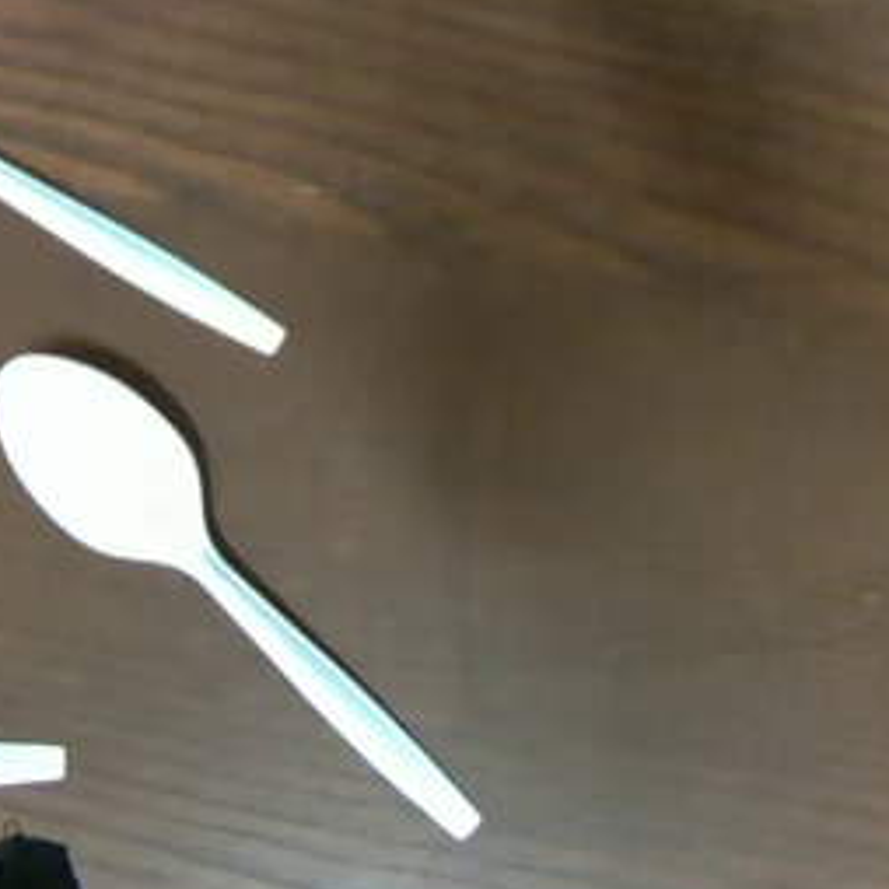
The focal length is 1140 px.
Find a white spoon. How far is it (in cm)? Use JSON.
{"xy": [96, 449], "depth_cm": 29.9}
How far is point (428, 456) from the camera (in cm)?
31.0
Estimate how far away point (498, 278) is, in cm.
31.8
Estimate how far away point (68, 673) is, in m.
0.295
